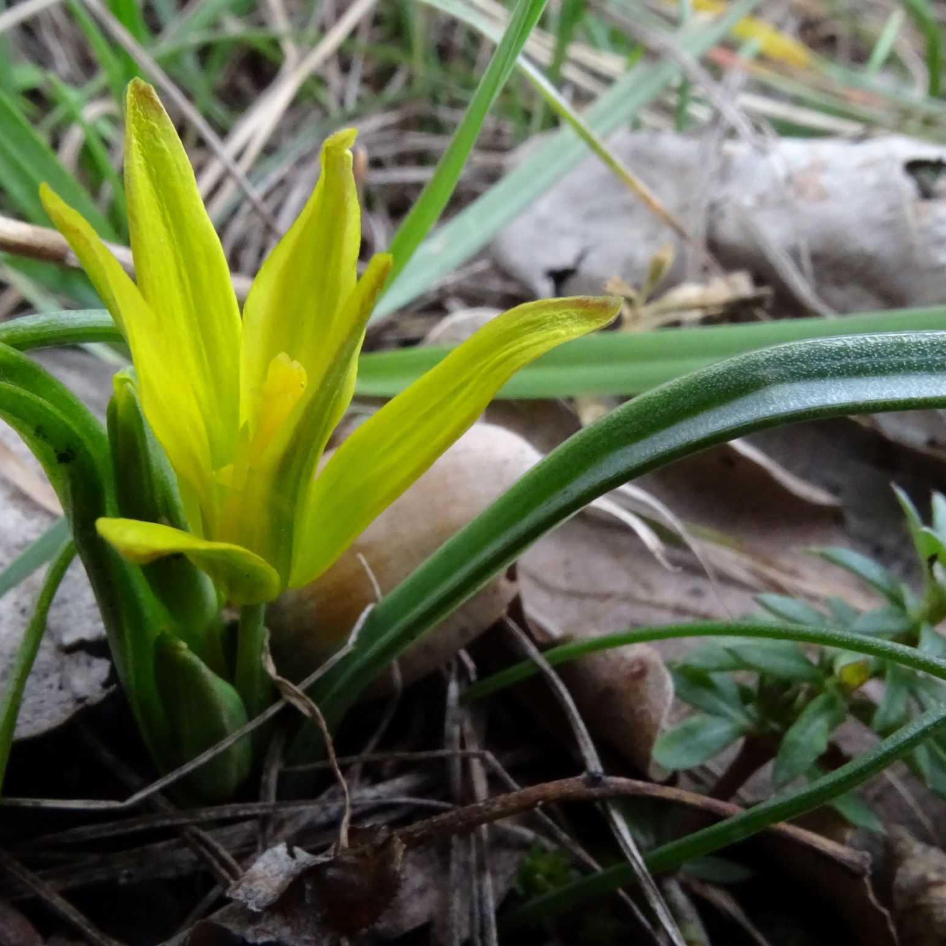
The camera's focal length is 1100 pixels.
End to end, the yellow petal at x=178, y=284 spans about 1.8cm.
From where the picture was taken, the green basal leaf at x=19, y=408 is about 3.8cm away.
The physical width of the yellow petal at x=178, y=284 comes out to 0.3cm.
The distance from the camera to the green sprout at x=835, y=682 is 5.4cm.
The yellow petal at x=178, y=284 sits 4.3cm from the camera.
